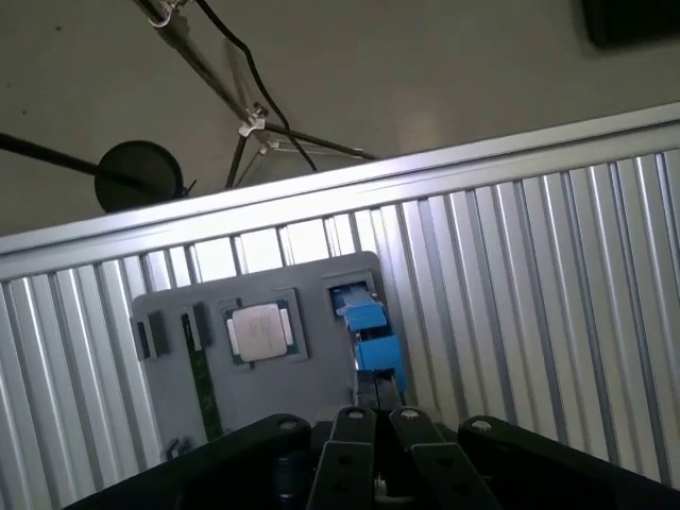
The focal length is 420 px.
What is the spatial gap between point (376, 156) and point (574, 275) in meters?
0.873

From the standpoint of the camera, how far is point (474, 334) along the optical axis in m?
0.350

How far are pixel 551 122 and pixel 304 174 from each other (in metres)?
1.060

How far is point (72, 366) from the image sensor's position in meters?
0.356

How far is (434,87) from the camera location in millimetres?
1156

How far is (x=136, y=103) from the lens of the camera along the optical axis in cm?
117.0

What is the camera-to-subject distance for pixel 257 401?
346 millimetres

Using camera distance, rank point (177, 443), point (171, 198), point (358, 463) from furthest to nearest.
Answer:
point (171, 198) → point (177, 443) → point (358, 463)

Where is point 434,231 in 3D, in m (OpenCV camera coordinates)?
(0.079, -0.025, 0.350)

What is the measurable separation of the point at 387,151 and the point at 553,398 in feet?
2.998

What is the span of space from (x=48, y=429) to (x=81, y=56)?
46.54 inches

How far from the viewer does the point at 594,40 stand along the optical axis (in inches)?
45.34

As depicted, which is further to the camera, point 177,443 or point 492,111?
point 492,111

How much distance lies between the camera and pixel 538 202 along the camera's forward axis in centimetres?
34.7

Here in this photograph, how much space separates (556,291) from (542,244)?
1.60 inches

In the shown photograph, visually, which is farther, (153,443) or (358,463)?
(153,443)

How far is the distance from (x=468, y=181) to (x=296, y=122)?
2.948ft

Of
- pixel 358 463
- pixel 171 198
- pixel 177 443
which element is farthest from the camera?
pixel 171 198

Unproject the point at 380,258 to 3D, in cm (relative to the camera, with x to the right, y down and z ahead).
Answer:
(3.4, -0.2, 34.9)

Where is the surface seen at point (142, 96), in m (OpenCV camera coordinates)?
(-0.550, -0.462, 1.169)

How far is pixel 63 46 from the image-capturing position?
1.167 m

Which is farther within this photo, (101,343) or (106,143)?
(106,143)

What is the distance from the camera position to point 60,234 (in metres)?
0.351
